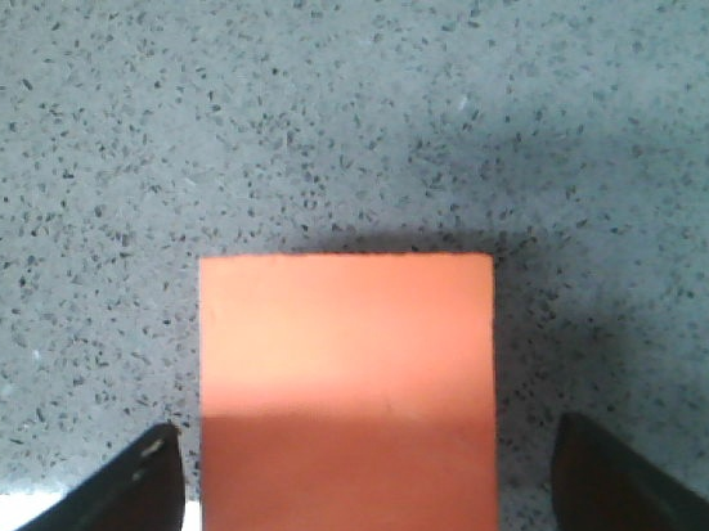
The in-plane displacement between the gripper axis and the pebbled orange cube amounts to 0.3 inches left and 0.3 inches up.
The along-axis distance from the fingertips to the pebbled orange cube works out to 0.4 inches.
